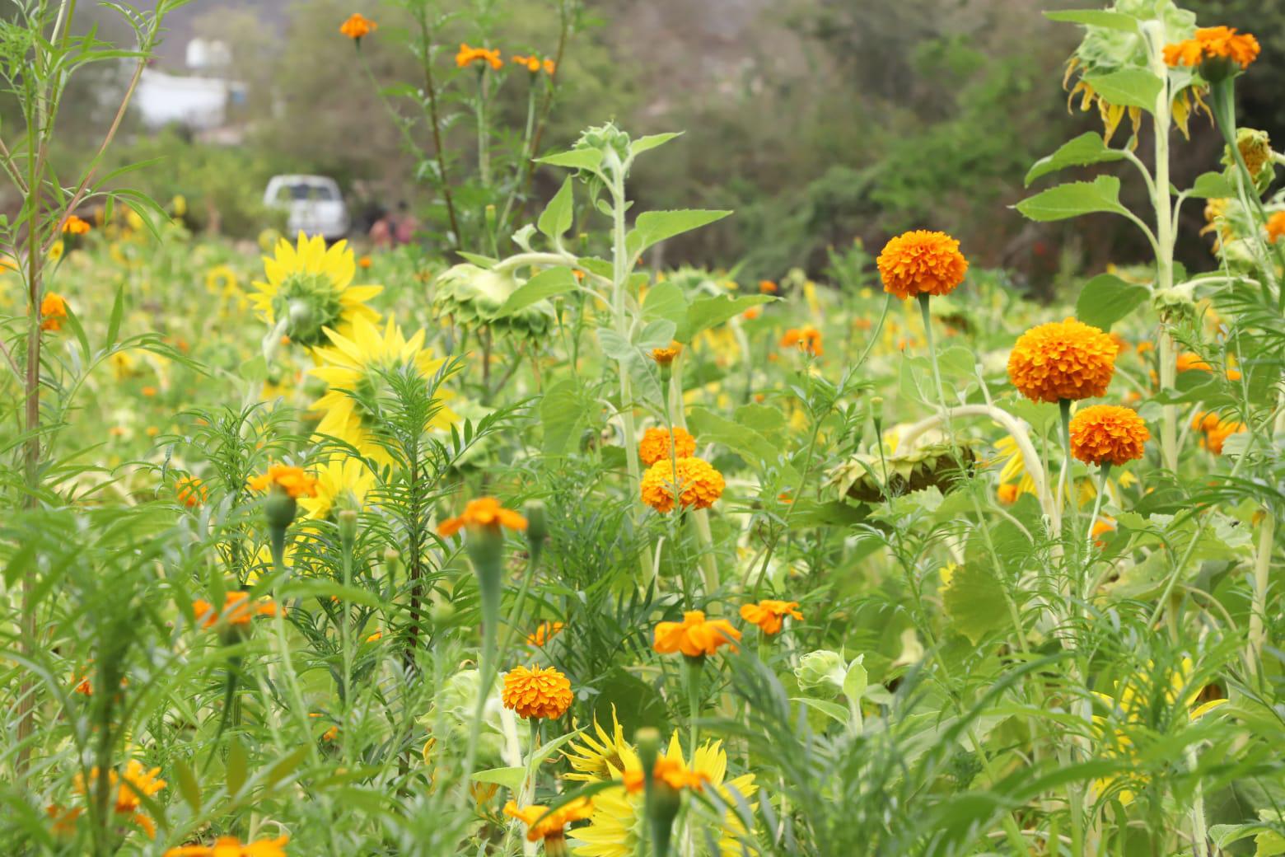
Who is nearer to the camera, the orange marigold flower at [1062, 361] or the green leaf at [1074, 199]?
the orange marigold flower
how wide the orange marigold flower at [1062, 361] is in cm? No need to be exact. Don't use digits.
eight centimetres
